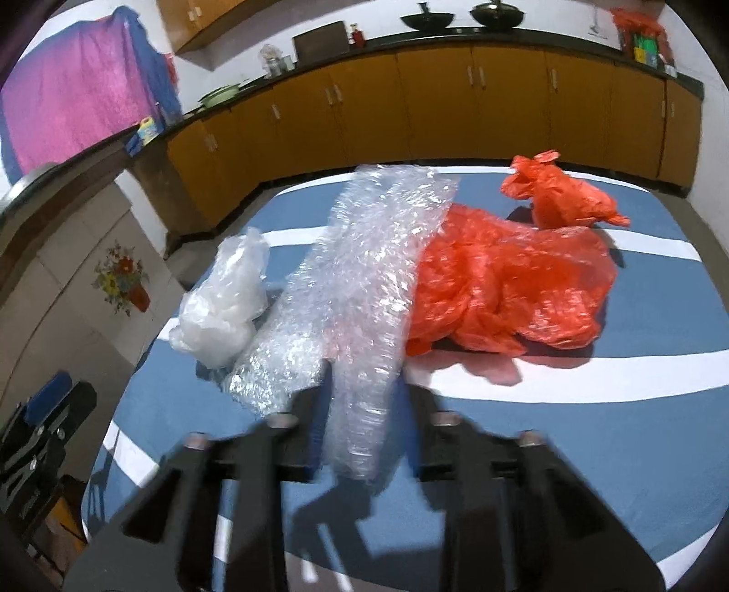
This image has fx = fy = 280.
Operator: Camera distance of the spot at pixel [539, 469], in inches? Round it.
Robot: 2 in
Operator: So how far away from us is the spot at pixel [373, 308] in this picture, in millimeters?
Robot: 124 mm
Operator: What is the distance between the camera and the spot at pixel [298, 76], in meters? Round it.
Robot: 1.19 m
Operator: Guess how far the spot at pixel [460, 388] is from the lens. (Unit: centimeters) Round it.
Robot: 13 cm
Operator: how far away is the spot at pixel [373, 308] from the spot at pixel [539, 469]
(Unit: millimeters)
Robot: 92 mm
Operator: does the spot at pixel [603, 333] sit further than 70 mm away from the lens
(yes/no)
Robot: yes
